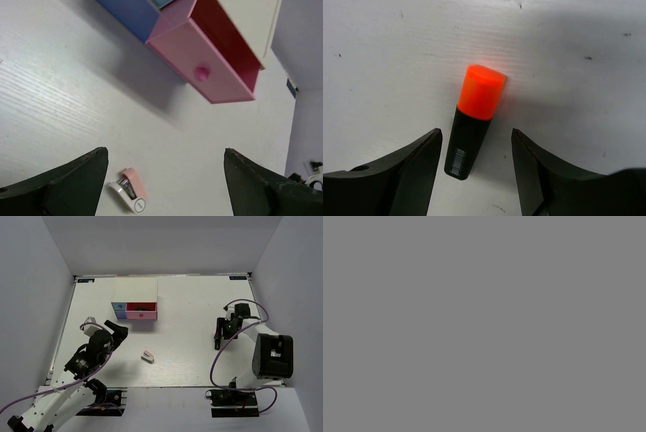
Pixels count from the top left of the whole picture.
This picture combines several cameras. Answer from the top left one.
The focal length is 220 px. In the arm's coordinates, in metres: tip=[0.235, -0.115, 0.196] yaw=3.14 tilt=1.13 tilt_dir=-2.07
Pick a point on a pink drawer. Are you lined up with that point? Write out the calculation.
Pink drawer: pixel (221, 76)
Going straight down, the gripper lands at: (67, 144)
Error right in the image ≈ 0.140 m
Error up in the image ≈ 0.089 m
Image right, in the arm's axes = (cos(yaw), sin(yaw)) = (cos(3.14), sin(3.14)) = (-1.000, 0.002)
Image up, in the arm's axes = (-sin(yaw), cos(yaw)) = (-0.002, -1.000)
Move = error right × image right + error up × image up = 0.140 × (-1.000, 0.002) + 0.089 × (-0.002, -1.000) = (-0.140, -0.089) m
Goal = tip + move = (0.235, -0.115) + (-0.140, -0.089) = (0.095, -0.204) m
Distance to move = √((-0.140)² + (-0.089)²) = 0.166 m
Lined up (within 0.02 m)? 0.166 ≥ 0.02, so no
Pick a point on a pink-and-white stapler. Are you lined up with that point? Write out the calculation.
Pink-and-white stapler: pixel (130, 191)
Going straight down, the gripper lands at: (67, 144)
Error right in the image ≈ 0.082 m
Error up in the image ≈ -0.071 m
Image right, in the arm's axes = (cos(yaw), sin(yaw)) = (cos(3.14), sin(3.14)) = (-1.000, 0.002)
Image up, in the arm's axes = (-sin(yaw), cos(yaw)) = (-0.002, -1.000)
Move = error right × image right + error up × image up = 0.082 × (-1.000, 0.002) + (-0.071) × (-0.002, -1.000) = (-0.082, 0.071) m
Goal = tip + move = (0.235, -0.115) + (-0.082, 0.071) = (0.153, -0.044) m
Distance to move = √((-0.082)² + 0.071²) = 0.108 m
Lined up (within 0.02 m)? 0.108 ≥ 0.02, so no
